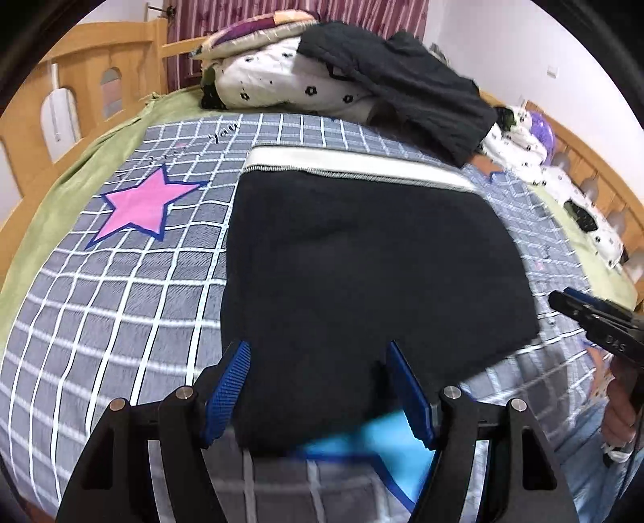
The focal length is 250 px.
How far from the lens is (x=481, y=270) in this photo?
0.199 m

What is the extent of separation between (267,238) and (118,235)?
0.196 meters

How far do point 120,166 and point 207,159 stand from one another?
18.9 cm

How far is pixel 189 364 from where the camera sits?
152 mm

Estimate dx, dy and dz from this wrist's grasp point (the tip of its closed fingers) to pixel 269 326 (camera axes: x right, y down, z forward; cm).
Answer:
(-3.0, -0.6, 1.8)

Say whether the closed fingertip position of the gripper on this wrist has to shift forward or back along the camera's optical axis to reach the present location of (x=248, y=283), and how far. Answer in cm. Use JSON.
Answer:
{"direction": "forward", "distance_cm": 3.7}

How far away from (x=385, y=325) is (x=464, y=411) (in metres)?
0.098

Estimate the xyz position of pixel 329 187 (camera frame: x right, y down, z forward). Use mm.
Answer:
(11, -89, 230)

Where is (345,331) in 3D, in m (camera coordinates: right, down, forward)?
(0.017, 0.032, 0.151)

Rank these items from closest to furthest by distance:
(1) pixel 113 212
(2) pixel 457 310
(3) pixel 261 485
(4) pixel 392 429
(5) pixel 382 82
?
(3) pixel 261 485 < (4) pixel 392 429 < (2) pixel 457 310 < (1) pixel 113 212 < (5) pixel 382 82

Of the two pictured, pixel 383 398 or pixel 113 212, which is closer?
pixel 383 398

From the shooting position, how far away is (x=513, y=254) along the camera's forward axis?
0.223m

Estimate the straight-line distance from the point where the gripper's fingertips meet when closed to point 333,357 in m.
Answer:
0.018

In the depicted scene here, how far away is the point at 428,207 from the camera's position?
0.232 meters

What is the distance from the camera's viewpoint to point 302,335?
5.77 inches

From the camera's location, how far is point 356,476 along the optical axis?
4.62 inches

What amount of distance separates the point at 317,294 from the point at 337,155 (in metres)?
0.173

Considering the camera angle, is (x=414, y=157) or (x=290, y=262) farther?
(x=414, y=157)

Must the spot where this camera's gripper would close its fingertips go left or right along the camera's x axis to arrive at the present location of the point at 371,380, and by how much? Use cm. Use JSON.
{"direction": "right", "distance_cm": 3.1}

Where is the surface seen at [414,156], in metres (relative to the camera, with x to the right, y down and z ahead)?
(0.200, -0.254, 0.442)

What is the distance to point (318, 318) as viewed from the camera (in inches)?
6.09

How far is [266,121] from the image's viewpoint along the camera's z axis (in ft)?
1.370

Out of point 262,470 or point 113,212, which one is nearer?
point 262,470

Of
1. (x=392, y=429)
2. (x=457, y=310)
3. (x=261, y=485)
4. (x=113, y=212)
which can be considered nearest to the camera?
(x=261, y=485)

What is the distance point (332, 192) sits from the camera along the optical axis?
22.6cm

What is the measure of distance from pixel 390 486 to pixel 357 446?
4.0cm

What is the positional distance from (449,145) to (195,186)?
495 millimetres
